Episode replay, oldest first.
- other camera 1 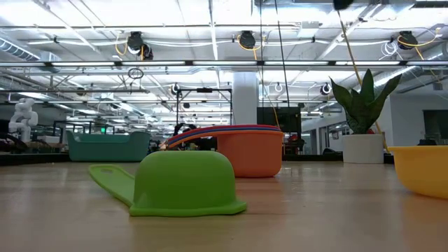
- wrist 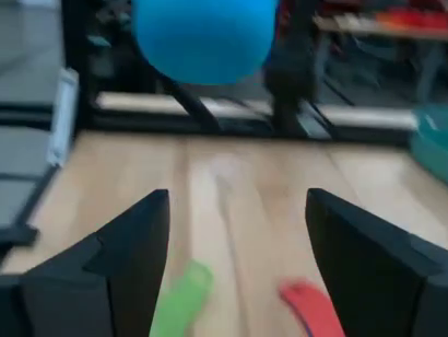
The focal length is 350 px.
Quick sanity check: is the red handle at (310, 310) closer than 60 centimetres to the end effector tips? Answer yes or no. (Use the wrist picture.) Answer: yes
